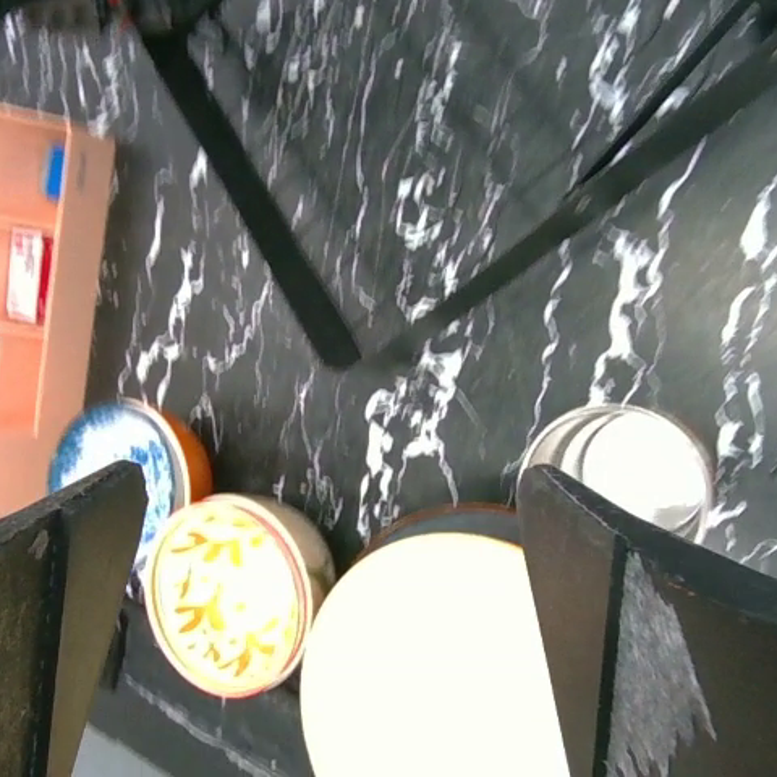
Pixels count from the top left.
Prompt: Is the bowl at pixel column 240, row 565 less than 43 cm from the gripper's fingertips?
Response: yep

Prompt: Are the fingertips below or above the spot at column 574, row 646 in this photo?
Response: above

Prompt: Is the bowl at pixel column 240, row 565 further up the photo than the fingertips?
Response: nope

